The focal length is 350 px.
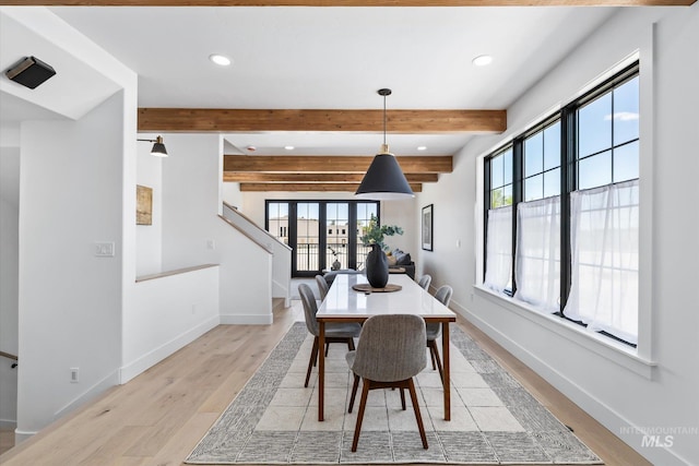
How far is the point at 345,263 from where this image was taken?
9914 mm

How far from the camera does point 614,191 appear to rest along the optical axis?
2.19 m

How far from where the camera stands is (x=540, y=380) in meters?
2.89

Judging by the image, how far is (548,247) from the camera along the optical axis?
9.75 ft

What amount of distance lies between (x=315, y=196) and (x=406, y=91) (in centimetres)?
687

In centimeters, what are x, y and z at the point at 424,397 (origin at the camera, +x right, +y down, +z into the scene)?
(55, 121, 259)

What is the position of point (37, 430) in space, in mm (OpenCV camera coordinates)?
(-2535, 1607, 2859)

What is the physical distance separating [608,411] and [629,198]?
1313 millimetres

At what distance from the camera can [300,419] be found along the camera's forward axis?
2.29 meters

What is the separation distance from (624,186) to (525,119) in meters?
1.42

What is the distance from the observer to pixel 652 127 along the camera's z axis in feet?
6.04

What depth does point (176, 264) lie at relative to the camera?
15.4 ft

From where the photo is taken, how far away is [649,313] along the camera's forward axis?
1.85 m

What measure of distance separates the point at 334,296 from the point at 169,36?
216cm

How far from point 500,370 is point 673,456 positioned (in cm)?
139

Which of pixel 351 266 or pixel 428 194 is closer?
pixel 428 194

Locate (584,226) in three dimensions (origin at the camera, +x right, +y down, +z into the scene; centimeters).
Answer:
(167, -5, 249)

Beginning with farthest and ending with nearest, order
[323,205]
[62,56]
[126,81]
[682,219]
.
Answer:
[323,205]
[126,81]
[62,56]
[682,219]

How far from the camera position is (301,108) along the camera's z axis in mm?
3701

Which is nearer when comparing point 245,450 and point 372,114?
point 245,450

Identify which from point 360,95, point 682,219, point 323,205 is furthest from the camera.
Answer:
point 323,205

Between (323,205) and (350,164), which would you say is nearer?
(350,164)

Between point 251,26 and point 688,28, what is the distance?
91.8 inches
